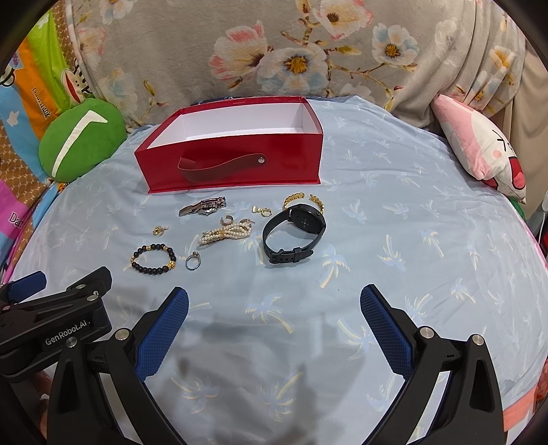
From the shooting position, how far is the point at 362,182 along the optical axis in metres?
0.360

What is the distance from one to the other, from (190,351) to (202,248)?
13.5 centimetres

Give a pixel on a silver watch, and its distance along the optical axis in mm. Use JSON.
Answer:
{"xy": [202, 206], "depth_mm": 311}

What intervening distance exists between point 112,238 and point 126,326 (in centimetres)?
17.1

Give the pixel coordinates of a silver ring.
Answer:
(193,262)

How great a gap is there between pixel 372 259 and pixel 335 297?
0.247 ft

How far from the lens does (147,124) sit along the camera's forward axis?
610 mm

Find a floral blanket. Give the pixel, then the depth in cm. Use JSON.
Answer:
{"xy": [291, 51], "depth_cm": 45.1}

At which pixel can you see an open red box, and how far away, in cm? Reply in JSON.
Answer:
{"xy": [232, 164], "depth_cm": 31.0}

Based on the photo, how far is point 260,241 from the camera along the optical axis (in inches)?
10.83

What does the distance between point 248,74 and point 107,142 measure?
21.08 inches

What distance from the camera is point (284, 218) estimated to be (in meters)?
0.279

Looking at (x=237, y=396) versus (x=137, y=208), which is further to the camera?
(x=137, y=208)

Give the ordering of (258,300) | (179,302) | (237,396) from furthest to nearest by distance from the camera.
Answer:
(258,300) → (237,396) → (179,302)

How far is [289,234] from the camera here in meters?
0.282

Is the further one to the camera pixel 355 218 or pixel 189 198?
pixel 189 198

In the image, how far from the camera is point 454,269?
226mm

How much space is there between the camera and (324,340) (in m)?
0.187

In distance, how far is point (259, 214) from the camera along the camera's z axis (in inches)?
12.19

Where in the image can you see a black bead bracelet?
[152,257]

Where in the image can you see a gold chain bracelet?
(303, 199)

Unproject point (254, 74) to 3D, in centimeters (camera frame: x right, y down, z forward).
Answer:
(-6.3, -47.4, 51.7)

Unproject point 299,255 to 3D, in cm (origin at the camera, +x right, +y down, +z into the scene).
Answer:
(2.8, 2.9, 24.0)
